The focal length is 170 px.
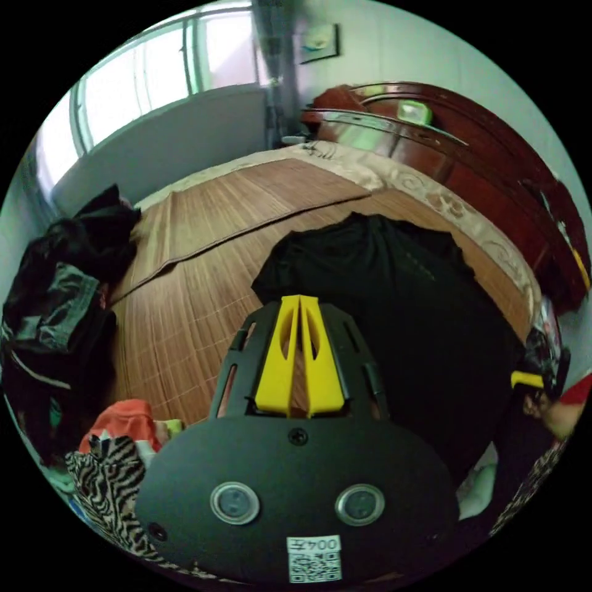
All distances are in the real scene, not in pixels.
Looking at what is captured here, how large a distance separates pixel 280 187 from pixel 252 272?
46.4 centimetres

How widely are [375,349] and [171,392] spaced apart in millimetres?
380

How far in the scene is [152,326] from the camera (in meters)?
0.31

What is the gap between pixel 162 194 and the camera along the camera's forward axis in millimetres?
744

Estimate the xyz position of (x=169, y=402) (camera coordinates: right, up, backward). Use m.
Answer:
(-0.234, -0.184, -0.232)

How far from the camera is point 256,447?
42 mm

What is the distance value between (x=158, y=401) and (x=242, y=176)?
3.234 feet

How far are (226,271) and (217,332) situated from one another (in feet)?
0.50

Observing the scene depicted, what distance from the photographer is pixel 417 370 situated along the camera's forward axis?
25.6 centimetres

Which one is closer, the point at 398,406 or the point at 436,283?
the point at 398,406

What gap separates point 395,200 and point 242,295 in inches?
27.77

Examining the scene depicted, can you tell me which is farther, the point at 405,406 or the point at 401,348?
the point at 401,348

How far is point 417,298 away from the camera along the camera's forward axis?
33.4 cm

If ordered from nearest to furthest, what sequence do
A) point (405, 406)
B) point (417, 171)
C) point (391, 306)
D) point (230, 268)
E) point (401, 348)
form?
1. point (405, 406)
2. point (401, 348)
3. point (391, 306)
4. point (230, 268)
5. point (417, 171)

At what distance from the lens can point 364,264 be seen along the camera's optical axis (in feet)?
1.26

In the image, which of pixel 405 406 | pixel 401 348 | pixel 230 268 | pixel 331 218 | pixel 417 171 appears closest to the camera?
pixel 405 406

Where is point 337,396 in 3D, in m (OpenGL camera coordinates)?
(0.016, -0.038, -0.064)

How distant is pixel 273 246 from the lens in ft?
1.39

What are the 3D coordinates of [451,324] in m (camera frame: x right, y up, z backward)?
(0.339, -0.050, -0.294)

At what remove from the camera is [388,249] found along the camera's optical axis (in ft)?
1.35

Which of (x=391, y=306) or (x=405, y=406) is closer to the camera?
(x=405, y=406)

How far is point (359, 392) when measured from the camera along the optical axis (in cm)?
6.4

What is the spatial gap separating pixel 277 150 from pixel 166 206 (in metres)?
0.94
